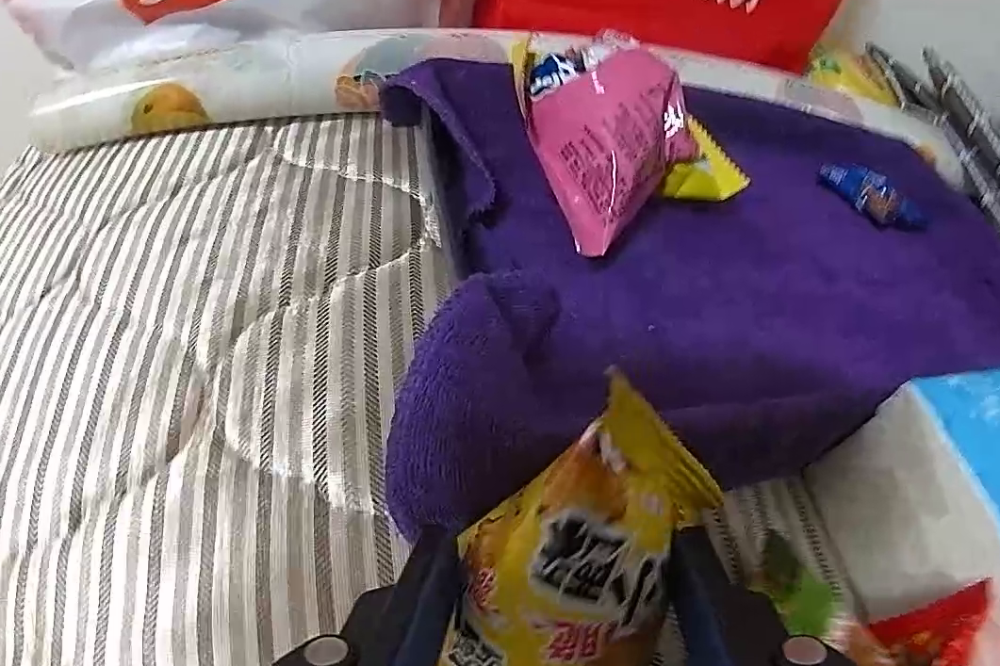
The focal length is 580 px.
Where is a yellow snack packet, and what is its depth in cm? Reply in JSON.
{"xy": [560, 609], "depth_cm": 9.5}
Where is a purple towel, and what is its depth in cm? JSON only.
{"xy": [763, 319], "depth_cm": 21.6}
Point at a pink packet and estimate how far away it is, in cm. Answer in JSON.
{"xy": [607, 137], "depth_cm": 19.3}
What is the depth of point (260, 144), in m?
0.232
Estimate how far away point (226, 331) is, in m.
0.167
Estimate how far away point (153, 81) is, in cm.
19.6
